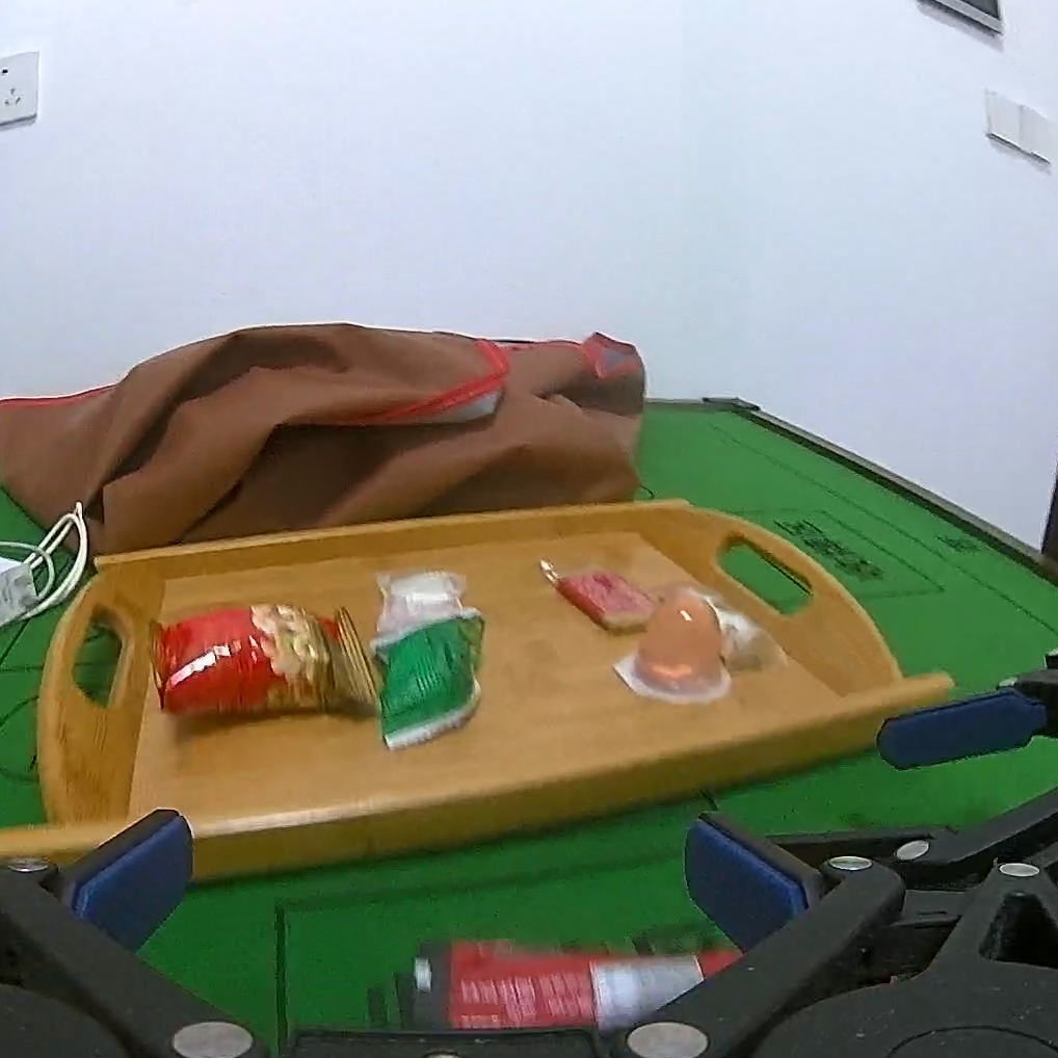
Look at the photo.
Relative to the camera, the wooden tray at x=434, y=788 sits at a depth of 24.2 cm.
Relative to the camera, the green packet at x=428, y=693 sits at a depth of 29.7 cm.
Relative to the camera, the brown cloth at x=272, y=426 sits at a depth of 40.6 cm.
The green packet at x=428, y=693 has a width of 3.7 cm.
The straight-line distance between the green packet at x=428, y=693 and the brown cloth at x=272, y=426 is 19.5 cm.
